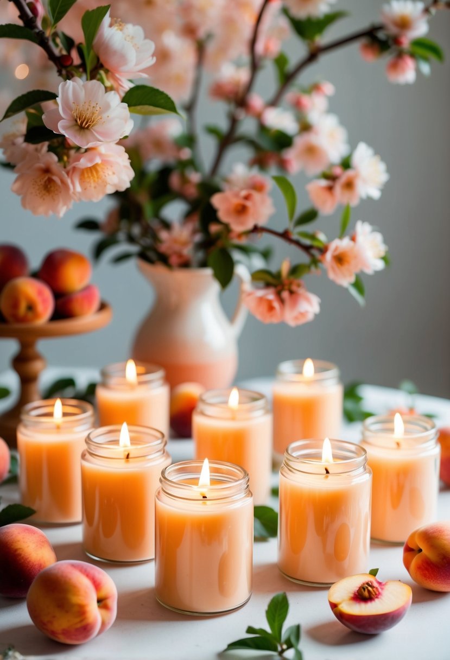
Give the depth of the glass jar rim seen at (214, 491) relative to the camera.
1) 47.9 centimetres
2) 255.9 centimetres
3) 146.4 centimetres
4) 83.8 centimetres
4

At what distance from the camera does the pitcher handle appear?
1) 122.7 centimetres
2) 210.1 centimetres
1

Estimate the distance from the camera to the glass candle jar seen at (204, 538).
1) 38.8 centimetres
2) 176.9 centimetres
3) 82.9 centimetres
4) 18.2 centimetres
3

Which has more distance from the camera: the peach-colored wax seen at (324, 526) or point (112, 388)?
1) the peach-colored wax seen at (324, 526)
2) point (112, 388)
2

